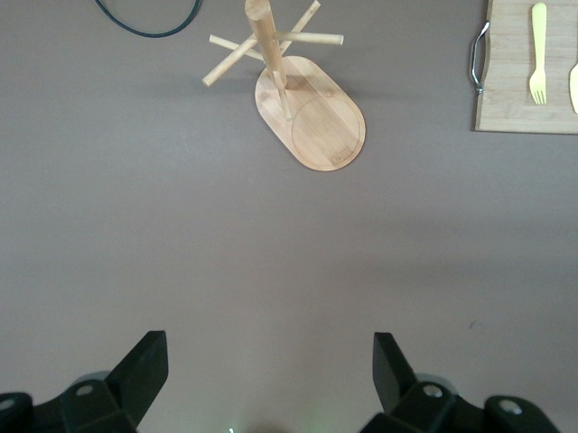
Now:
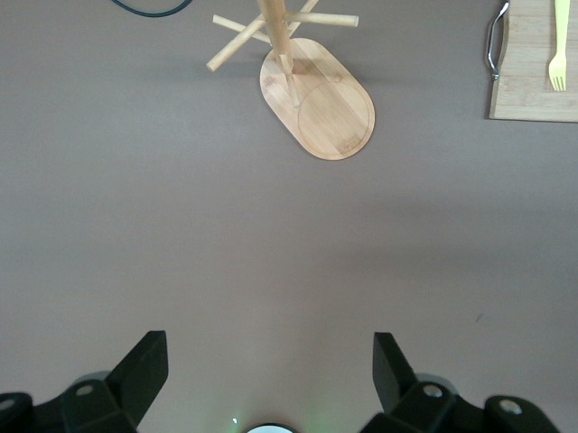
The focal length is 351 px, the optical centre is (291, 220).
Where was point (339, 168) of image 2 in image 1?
[331, 178]
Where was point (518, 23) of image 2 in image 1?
[499, 41]
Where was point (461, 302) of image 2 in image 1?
[453, 309]
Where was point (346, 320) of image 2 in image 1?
[341, 328]
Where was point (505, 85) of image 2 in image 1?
[489, 99]
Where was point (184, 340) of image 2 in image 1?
[181, 349]
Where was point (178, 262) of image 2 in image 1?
[176, 271]
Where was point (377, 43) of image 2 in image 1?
[367, 60]
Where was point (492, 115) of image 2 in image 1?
[478, 128]
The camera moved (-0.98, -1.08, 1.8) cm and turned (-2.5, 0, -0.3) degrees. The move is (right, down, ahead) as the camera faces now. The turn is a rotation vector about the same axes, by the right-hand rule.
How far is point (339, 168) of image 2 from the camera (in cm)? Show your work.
Same point in image 1: (331, 178)
Lens distortion: small
Without the rotation = (331, 178) rotated by (2.5, 0, 0.3) degrees = (332, 163)
Shift in x = 332 - 339 = -7 px, too small to triangulate
Depth ≈ 61.5 cm
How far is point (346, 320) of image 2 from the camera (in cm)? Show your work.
Same point in image 1: (341, 328)
Lens distortion: small
Without the rotation = (341, 328) rotated by (2.5, 0, 0.3) degrees = (340, 312)
Shift in y = 312 - 320 = -8 px, too small to triangulate
Depth ≈ 66.6 cm
